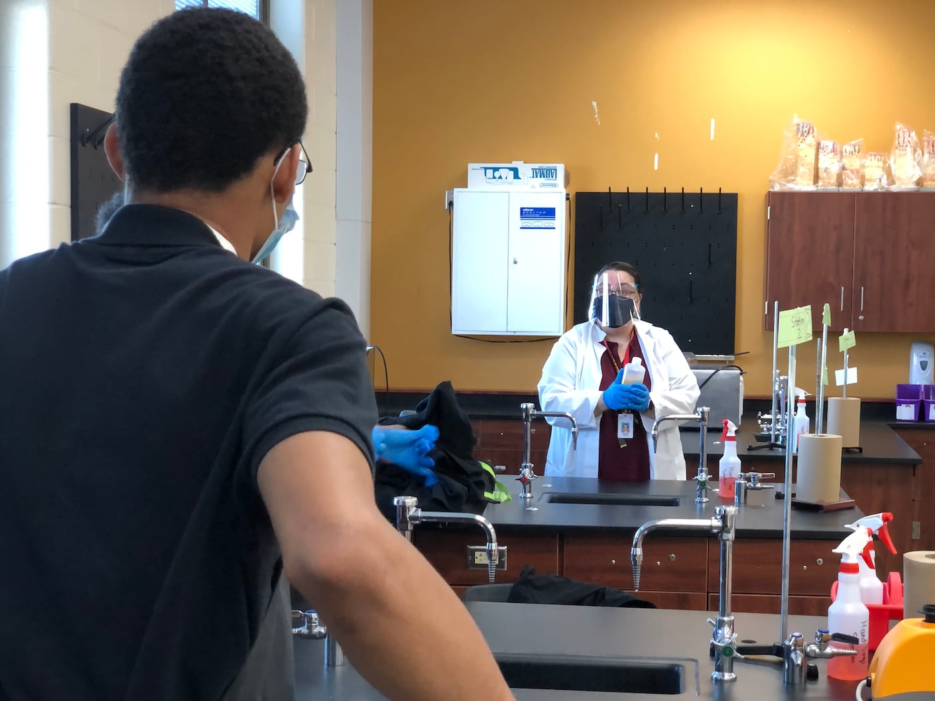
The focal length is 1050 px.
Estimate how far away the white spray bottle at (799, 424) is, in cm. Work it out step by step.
Edges: (801, 389), (796, 453)
True span: about 22.5 cm
Apparent span = sqrt((801 - 796)^2 + (453 - 389)^2) = 64 px
Distance = focal length * true span / apparent span = 1050 * 22.5 / 64 = 369.1 cm
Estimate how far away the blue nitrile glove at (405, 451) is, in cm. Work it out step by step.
Edges: (371, 436), (438, 436)
True span: about 18.8 cm
Apparent span = 438 - 371 = 67 px
Distance = focal length * true span / apparent span = 1050 * 18.8 / 67 = 294.6 cm
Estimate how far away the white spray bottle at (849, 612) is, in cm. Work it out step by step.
Edges: (850, 525), (846, 680)
True span: about 25.9 cm
Apparent span = sqrt((850 - 846)^2 + (680 - 525)^2) = 155 px
Distance = focal length * true span / apparent span = 1050 * 25.9 / 155 = 175.5 cm
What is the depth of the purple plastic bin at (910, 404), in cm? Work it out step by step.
Edges: (909, 383), (909, 421)
True span: about 20.0 cm
Apparent span = 421 - 383 = 38 px
Distance = focal length * true span / apparent span = 1050 * 20.0 / 38 = 552.6 cm
